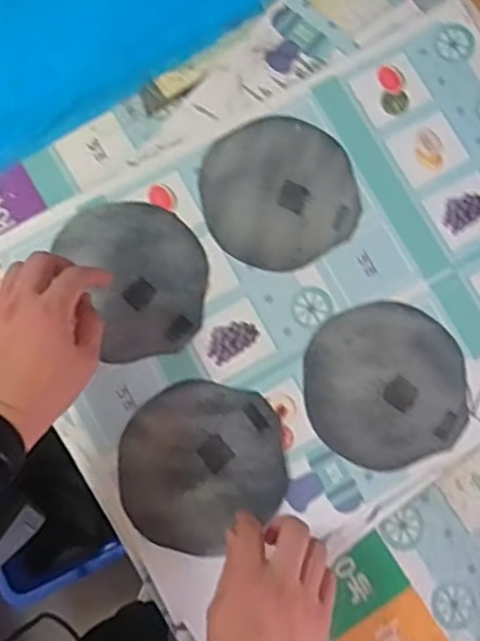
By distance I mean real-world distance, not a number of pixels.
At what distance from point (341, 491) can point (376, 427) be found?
0.066m

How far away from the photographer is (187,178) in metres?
0.651

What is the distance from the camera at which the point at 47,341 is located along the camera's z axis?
50.9 cm

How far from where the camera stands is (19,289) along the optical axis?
514 mm

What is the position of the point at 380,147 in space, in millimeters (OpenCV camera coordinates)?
(141, -174, 659)

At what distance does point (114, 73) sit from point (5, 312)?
30.3 cm

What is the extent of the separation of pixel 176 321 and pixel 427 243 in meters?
0.256

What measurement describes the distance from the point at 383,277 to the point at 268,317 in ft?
0.389

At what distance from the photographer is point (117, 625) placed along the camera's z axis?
1.166 m

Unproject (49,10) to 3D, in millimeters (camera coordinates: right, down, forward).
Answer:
(-198, -322, 677)

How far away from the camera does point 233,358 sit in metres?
0.634

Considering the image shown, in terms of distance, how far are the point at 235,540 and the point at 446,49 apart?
0.519 m

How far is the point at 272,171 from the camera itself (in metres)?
0.650

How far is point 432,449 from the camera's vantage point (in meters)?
0.624

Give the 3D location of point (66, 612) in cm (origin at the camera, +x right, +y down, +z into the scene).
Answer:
(-33.2, 55.7, 131.8)

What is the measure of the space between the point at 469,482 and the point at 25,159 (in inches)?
20.86

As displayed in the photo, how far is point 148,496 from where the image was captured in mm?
618

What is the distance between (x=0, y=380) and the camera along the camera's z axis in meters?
0.510
